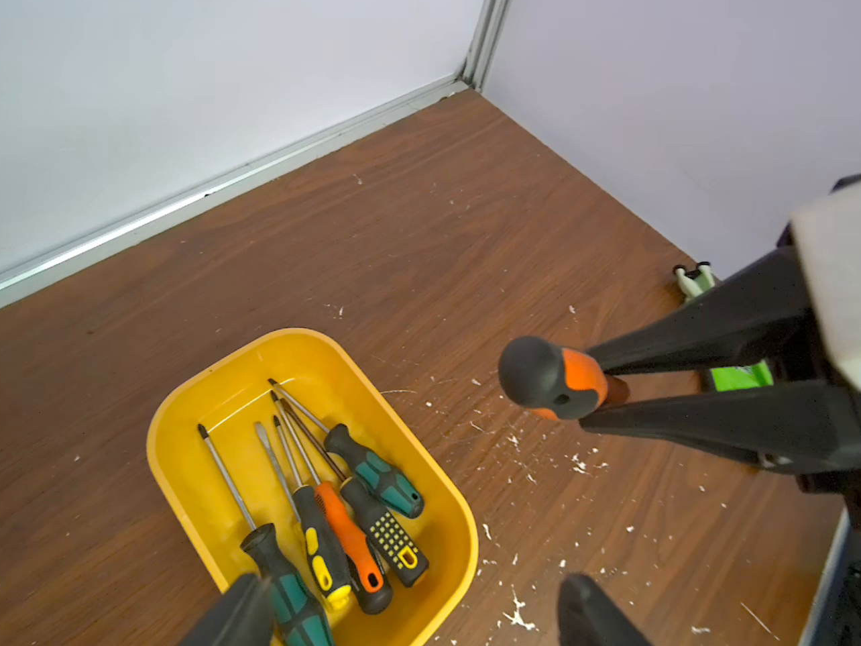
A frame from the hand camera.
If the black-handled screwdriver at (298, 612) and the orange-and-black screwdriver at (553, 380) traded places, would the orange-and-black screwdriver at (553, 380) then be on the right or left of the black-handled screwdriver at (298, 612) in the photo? Left.
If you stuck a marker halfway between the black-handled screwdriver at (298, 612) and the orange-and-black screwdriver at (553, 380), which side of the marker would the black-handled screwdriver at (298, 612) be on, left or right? Left.
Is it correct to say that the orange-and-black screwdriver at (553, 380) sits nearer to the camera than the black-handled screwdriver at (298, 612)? Yes.
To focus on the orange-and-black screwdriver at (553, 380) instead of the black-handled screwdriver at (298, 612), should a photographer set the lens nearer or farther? Nearer.
